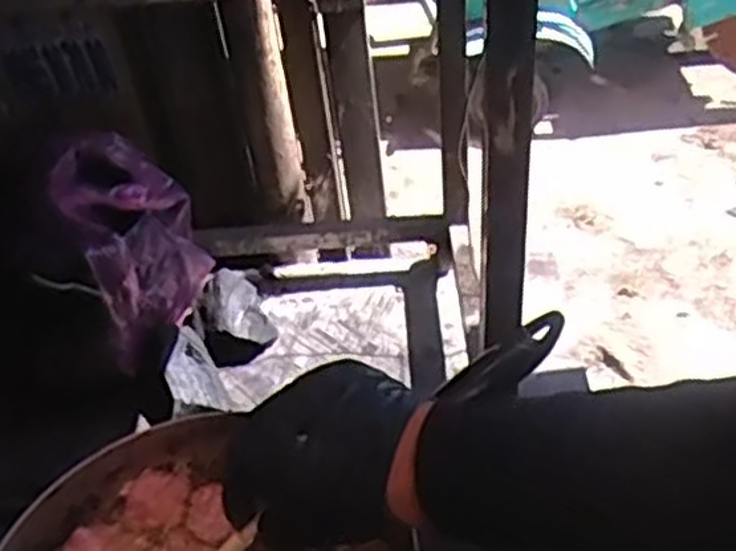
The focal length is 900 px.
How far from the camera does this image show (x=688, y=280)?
1403 mm

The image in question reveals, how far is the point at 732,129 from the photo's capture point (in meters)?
1.757

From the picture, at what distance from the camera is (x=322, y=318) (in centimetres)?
114.1

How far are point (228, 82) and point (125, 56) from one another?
12.5cm

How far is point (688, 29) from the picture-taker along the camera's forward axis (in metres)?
1.794

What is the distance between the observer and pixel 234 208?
1200 millimetres

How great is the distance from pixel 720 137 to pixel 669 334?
2.051 feet

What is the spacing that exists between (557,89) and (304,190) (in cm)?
90.5

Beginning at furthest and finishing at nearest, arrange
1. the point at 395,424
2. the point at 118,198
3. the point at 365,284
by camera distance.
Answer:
the point at 365,284 > the point at 118,198 > the point at 395,424

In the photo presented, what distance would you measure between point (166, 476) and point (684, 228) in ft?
3.560

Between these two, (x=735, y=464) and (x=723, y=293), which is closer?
(x=735, y=464)

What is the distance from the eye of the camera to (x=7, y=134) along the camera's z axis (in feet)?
3.580

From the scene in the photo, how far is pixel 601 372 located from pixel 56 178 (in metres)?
0.725

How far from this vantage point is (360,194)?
1192 millimetres

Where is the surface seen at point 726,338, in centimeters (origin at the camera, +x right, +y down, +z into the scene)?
(51.8, 9.1, 128.4)

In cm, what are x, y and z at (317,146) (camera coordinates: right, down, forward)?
(-6.3, -16.3, 114.3)

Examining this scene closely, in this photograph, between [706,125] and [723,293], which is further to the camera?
[706,125]

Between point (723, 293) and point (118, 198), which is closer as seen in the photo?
point (118, 198)

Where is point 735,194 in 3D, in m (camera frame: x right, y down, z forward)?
(0.648, -0.144, 1.563)

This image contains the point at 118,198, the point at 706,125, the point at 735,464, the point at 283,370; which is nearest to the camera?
the point at 735,464

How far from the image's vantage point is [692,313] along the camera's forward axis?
134.0 centimetres

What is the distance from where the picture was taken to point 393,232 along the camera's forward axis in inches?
45.27

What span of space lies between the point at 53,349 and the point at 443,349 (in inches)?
17.28
